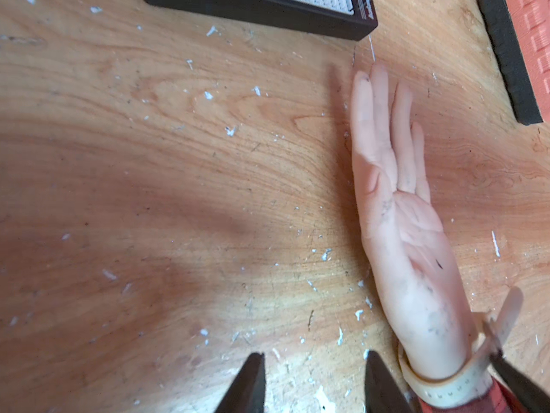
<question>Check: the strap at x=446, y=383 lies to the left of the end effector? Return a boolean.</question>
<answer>False</answer>
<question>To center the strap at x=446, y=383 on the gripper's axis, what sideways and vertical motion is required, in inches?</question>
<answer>The gripper should go 3.0 in to the right and 2.9 in down.</answer>
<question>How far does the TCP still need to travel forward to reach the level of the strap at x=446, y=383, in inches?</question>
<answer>Still 1.6 in.</answer>
